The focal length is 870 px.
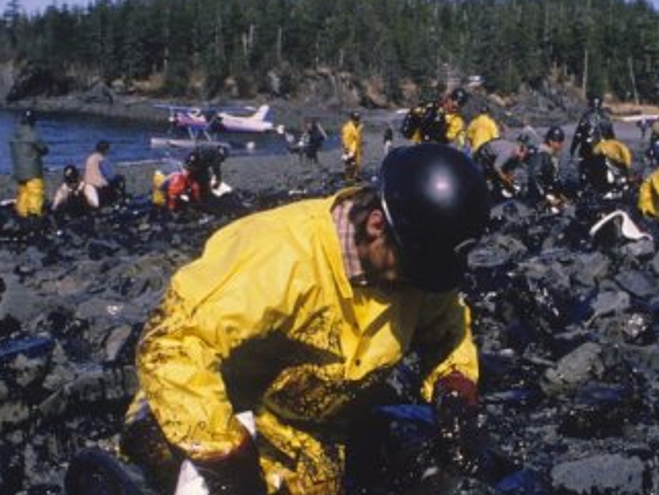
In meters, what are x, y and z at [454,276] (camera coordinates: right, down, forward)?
(0.48, 0.11, 3.30)

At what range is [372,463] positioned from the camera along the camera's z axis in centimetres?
438

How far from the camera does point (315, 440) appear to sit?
13.8ft

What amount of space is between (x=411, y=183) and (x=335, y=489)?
1.66m

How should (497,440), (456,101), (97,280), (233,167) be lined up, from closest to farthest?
(497,440) → (97,280) → (456,101) → (233,167)

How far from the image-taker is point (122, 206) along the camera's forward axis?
66.3ft

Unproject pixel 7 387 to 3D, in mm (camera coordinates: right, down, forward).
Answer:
(-2008, 895, 5868)

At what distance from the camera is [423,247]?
316cm

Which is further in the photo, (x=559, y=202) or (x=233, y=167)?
(x=233, y=167)

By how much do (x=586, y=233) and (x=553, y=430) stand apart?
6991 mm

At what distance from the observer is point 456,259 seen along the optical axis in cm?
324

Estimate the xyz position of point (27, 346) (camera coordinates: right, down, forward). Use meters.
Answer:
(-2.07, 0.70, 6.46)

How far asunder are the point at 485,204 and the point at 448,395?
106cm

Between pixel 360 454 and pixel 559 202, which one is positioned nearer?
pixel 360 454

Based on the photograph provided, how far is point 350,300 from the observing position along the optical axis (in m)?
3.53

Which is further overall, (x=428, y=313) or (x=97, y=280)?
(x=97, y=280)

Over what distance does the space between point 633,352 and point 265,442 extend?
3397mm

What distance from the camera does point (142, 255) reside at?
1256 cm

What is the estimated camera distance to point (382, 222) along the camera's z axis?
330cm

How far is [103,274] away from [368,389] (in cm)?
748

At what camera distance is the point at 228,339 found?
128 inches

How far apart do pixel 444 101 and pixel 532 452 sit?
1146cm

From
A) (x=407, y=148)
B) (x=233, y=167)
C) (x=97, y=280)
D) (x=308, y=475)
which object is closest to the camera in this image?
(x=407, y=148)
